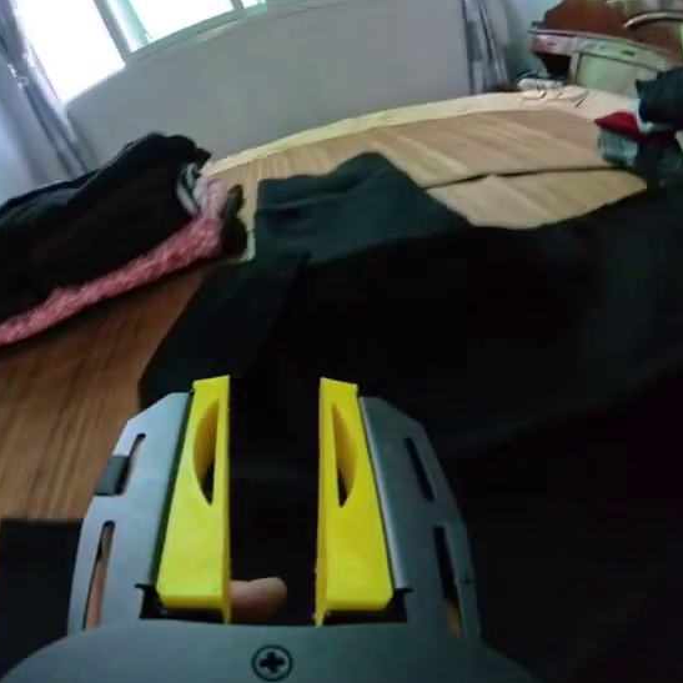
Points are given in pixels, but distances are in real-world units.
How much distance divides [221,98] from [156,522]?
216.4cm

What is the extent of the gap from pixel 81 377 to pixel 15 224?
27.8 centimetres

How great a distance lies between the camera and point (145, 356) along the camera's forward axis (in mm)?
394

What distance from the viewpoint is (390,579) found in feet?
0.203

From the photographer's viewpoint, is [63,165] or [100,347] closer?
[100,347]

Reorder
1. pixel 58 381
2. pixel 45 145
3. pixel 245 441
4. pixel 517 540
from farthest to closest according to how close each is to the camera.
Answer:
pixel 45 145
pixel 58 381
pixel 245 441
pixel 517 540

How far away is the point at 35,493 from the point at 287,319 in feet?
1.094

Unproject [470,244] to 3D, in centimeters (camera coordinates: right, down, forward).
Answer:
(12.2, -9.2, 32.1)

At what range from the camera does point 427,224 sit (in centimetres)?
36.0

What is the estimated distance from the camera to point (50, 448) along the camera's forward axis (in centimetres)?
30.3

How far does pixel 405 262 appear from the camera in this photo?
315 millimetres

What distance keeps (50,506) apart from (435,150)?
37.21 inches

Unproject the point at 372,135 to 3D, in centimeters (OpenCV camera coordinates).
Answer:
(11.4, -61.5, 97.8)

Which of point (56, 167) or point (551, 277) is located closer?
point (551, 277)

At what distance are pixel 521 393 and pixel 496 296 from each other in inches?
3.55

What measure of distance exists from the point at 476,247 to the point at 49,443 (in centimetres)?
51.4

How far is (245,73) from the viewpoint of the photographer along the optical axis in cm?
156.7

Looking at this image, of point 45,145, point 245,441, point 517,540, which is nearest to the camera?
point 517,540

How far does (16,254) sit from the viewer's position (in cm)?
38.1

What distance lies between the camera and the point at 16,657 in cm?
11.5

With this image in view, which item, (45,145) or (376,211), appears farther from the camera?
(45,145)

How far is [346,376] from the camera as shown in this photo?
27.7 cm

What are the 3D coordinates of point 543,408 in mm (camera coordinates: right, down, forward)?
(150, 44, 237)
